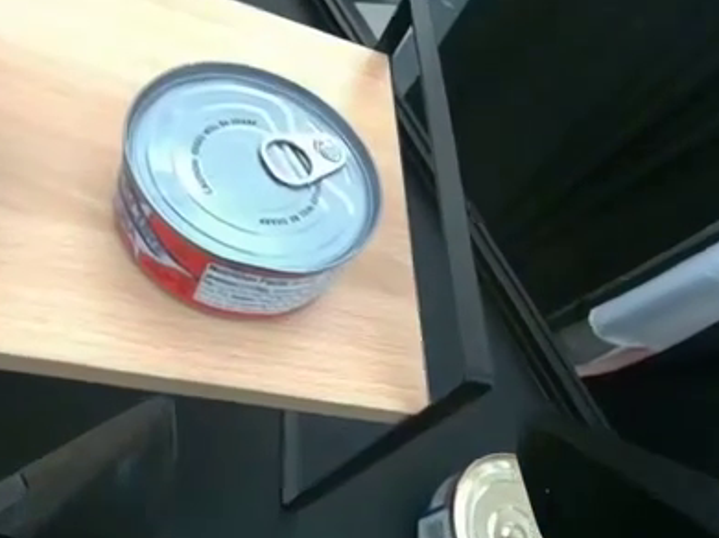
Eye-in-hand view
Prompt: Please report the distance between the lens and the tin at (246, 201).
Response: Maybe 185 millimetres.

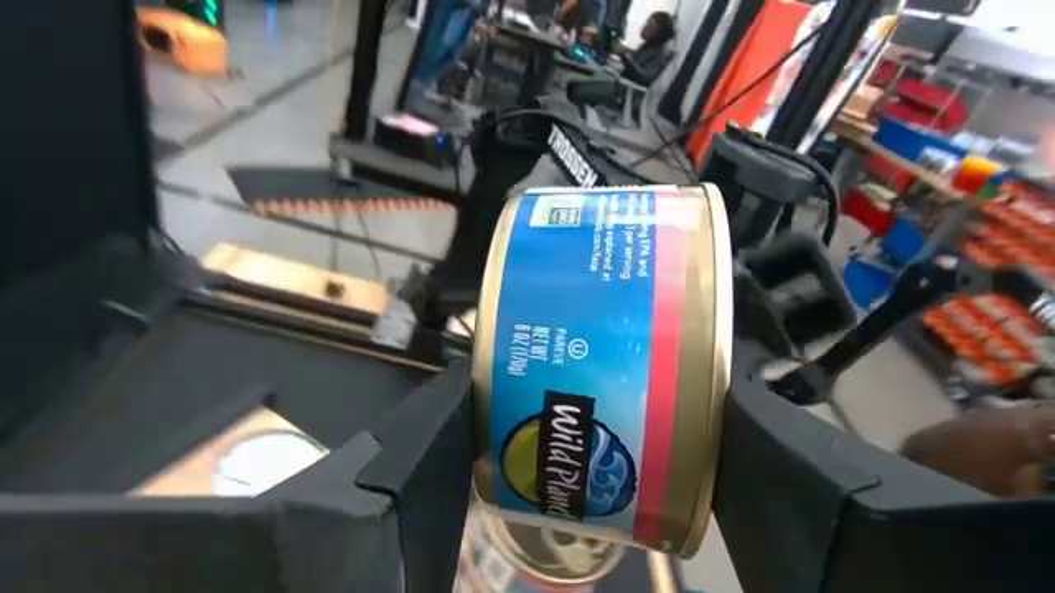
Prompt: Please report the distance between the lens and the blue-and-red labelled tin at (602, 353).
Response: Maybe 92 millimetres.

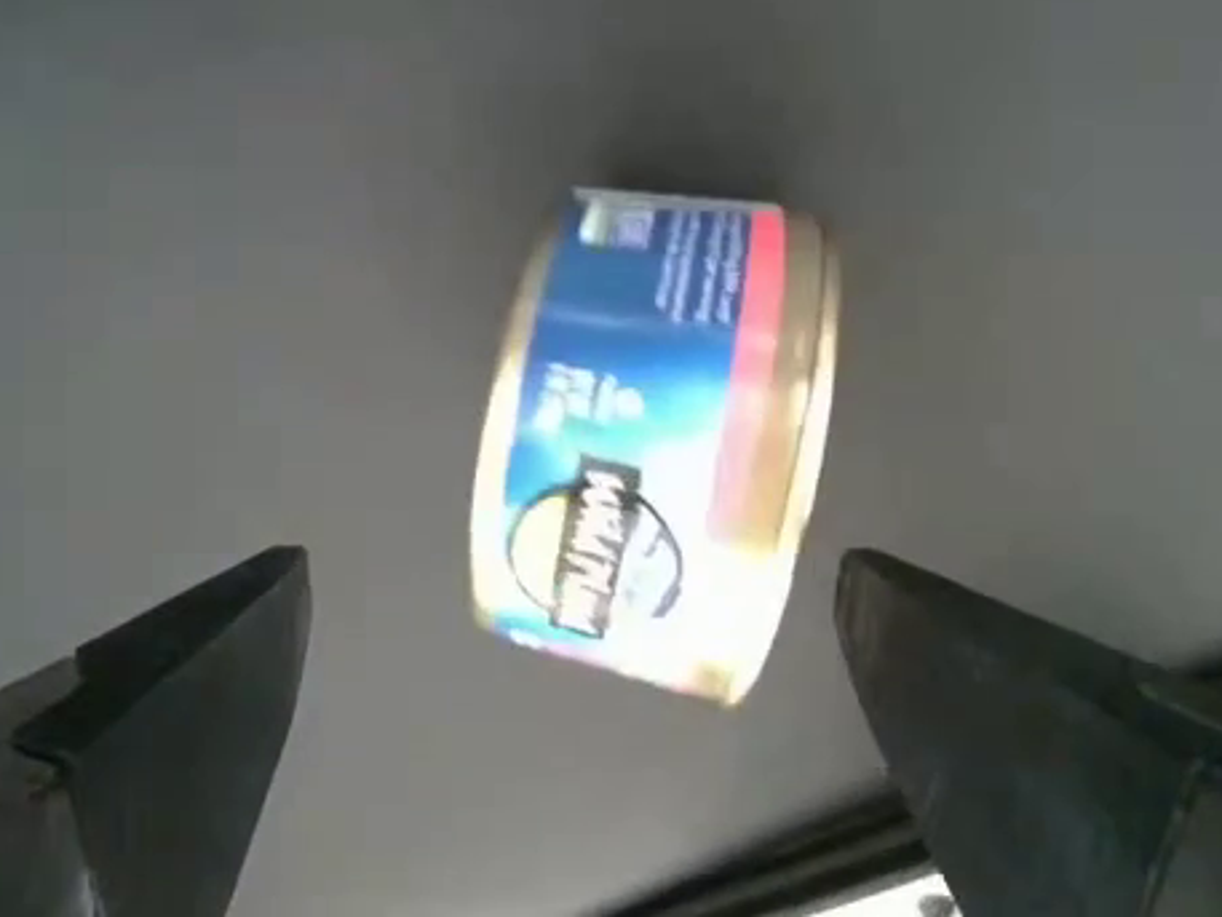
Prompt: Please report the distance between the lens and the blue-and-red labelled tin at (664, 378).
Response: Maybe 117 millimetres.

